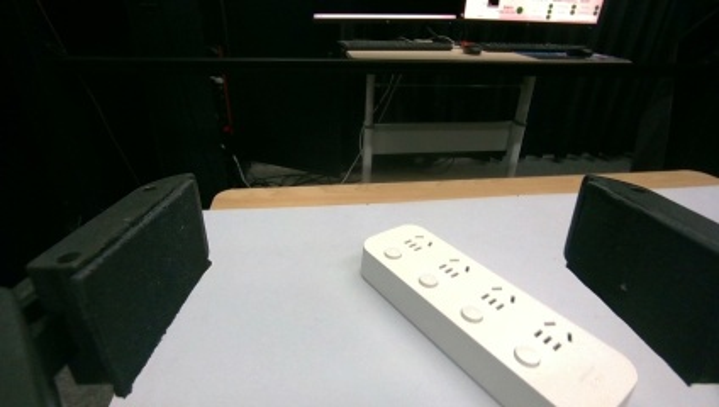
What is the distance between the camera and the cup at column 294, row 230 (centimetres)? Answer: not in frame
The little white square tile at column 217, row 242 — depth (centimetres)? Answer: can't see any little white square tile
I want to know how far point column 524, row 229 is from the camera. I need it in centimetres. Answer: 41.7
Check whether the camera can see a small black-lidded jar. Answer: nope
